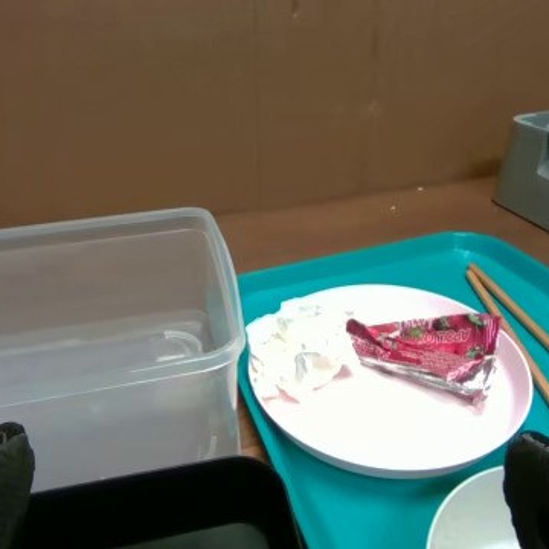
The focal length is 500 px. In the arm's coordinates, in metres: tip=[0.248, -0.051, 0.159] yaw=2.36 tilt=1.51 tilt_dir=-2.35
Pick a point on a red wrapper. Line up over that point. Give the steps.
Red wrapper: at (426, 346)
Going straight down, the gripper lands: below the image
Gap right in the image ≈ 0.100 m
Gap up in the image ≈ 0.200 m
Image right, in the arm's axes = (cos(yaw), sin(yaw)) = (cos(2.36), sin(2.36)) = (-0.710, 0.704)
Image up, in the arm's axes = (-sin(yaw), cos(yaw)) = (-0.704, -0.710)
Move = gap right × image right + gap up × image up = 0.100 × (-0.710, 0.704) + 0.200 × (-0.704, -0.710) = (-0.212, -0.072) m
New position = tip + move = (0.248, -0.051) + (-0.212, -0.072) = (0.036, -0.123) m
Length of the move = √((-0.212)² + (-0.072)²) = 0.224 m
Lined up to begin with (within 0.02 m)? 0.224 ≥ 0.02, so no
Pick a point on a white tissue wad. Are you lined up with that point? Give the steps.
White tissue wad: at (295, 354)
Going straight down, the gripper lands: below the image
Gap right in the image ≈ 0.013 m
Gap up in the image ≈ 0.217 m
Image right, in the arm's axes = (cos(yaw), sin(yaw)) = (cos(2.36), sin(2.36)) = (-0.710, 0.704)
Image up, in the arm's axes = (-sin(yaw), cos(yaw)) = (-0.704, -0.710)
Move = gap right × image right + gap up × image up = 0.013 × (-0.710, 0.704) + 0.217 × (-0.704, -0.710) = (-0.162, -0.145) m
New position = tip + move = (0.248, -0.051) + (-0.162, -0.145) = (0.086, -0.196) m
Length of the move = √((-0.162)² + (-0.145)²) = 0.217 m
Lined up (within 0.02 m)? 0.217 ≥ 0.02, so no
